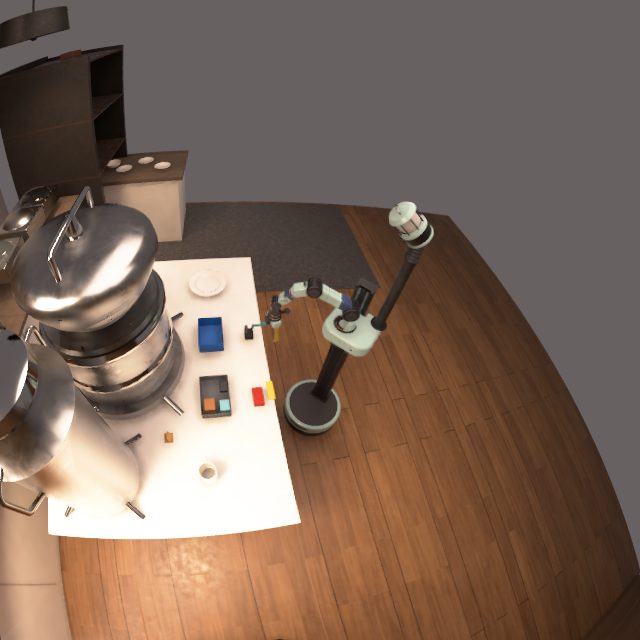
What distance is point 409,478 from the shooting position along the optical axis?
2.356 m

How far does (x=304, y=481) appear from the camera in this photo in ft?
7.245

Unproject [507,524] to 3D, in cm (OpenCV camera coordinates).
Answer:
(162.1, 176.8, 216.4)

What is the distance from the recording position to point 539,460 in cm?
262.2

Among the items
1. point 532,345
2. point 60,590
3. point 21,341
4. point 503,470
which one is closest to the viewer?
point 21,341

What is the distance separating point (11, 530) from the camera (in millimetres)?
985

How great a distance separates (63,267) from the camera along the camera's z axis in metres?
0.862

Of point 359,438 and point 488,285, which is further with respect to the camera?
point 488,285

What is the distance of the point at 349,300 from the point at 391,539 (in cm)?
180.2

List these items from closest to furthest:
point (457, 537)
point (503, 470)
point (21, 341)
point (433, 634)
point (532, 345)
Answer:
point (21, 341) < point (433, 634) < point (457, 537) < point (503, 470) < point (532, 345)

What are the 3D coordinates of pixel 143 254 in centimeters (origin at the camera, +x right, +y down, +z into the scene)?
(-61.5, -22.8, 102.8)

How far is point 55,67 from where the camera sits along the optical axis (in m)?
1.421

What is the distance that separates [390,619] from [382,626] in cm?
7.7

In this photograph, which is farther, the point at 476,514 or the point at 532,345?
the point at 532,345

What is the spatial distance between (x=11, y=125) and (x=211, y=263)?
7.629ft

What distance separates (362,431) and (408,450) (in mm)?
423

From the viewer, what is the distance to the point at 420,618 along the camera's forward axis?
1.610 meters

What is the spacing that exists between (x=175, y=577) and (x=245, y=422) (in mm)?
1304

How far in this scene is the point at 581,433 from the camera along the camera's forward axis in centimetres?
291.8

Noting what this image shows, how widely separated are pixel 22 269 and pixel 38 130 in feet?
7.006

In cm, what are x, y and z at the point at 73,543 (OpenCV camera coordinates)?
(-170.3, 154.4, 146.5)

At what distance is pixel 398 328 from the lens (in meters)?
3.378
